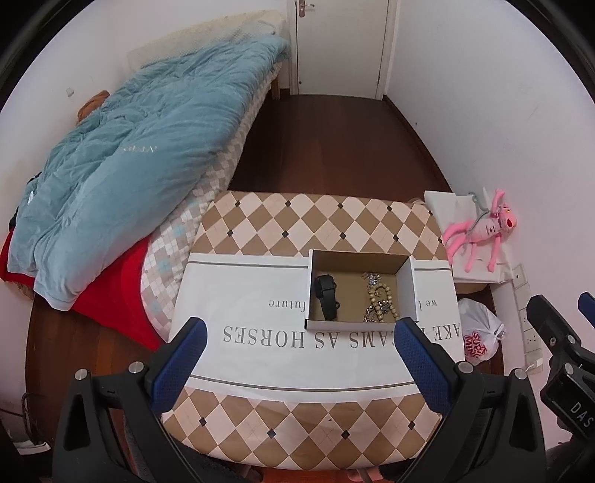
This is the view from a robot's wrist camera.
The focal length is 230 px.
A string stretched from pixel (324, 432) to the white printed paper bag @ (245, 297) would measure 0.281 meters.
The distance between the camera and the black wristband @ (326, 295) comes out to 0.361 meters.
Comparing how far the blue quilt @ (123, 156) and the white plastic bag @ (480, 331) are from the camera, the nearer is the blue quilt.
Going straight from the blue quilt @ (123, 156) to the small open cardboard box @ (405, 282) covers 0.653 meters.
From the lens, pixel (324, 432) is about 0.286 meters away.
From the viewpoint of this photo, the small open cardboard box @ (405, 282) is 0.375 meters away.
The distance between the lens and the checkered table @ (298, 212) is 0.511 meters.
The z-distance from the camera to pixel (397, 102) is 1.612 meters.
